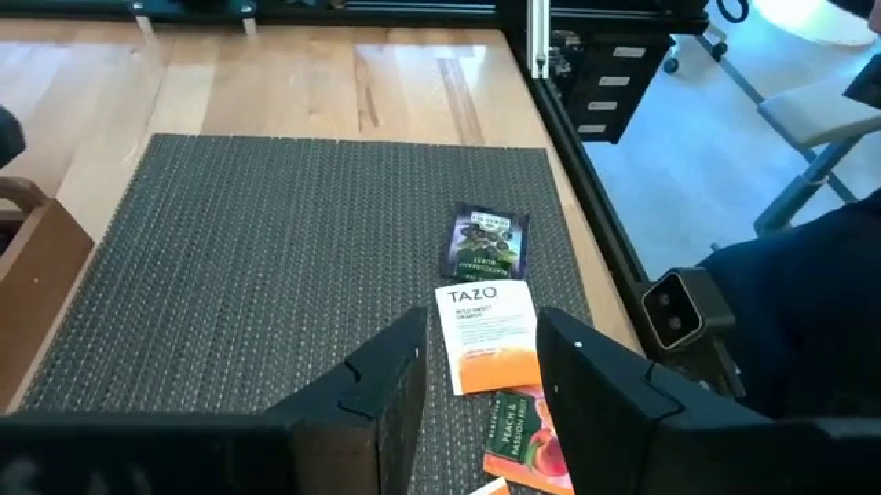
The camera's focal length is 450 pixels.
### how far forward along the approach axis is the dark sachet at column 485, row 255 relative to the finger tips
233 millimetres

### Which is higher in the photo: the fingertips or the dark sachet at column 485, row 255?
the dark sachet at column 485, row 255

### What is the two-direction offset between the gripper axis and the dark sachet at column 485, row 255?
21 millimetres to the right / 66 millimetres down

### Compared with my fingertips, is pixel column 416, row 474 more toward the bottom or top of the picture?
bottom

